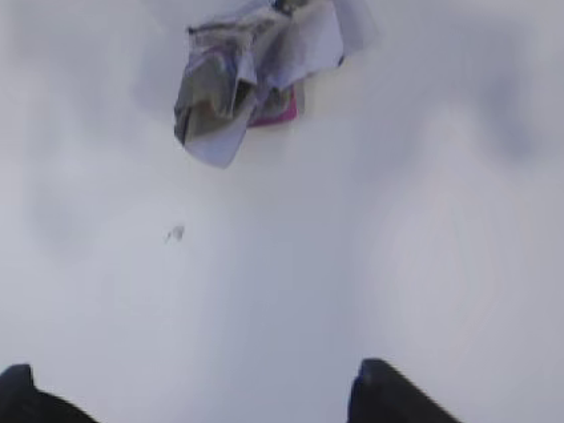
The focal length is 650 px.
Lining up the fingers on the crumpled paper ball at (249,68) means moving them 1.8cm right and 4.2cm up.
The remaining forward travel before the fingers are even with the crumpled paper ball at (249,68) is 8.5cm.
